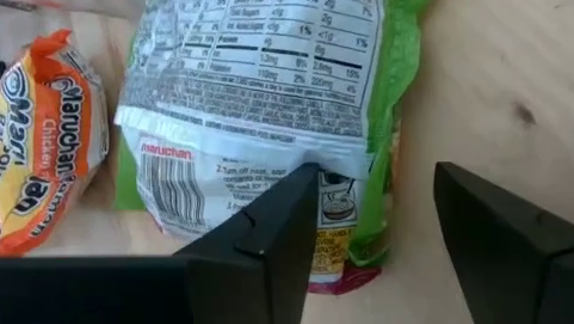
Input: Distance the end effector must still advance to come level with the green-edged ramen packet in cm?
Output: 0.9 centimetres
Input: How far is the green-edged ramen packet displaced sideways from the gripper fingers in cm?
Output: left 3.1 centimetres
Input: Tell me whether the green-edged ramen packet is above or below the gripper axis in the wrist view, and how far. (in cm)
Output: up 2.5 centimetres
